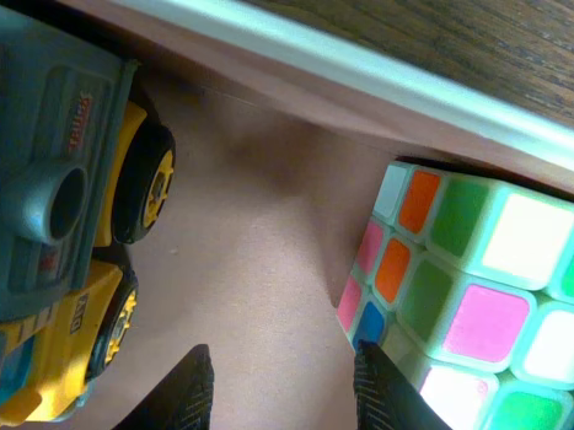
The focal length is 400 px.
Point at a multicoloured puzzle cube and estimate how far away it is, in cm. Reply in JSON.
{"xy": [486, 307], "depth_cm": 7.8}
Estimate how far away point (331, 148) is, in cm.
12.7
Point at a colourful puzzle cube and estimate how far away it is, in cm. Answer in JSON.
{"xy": [502, 225], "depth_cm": 7.4}
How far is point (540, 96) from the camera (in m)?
0.129
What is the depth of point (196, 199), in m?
0.128
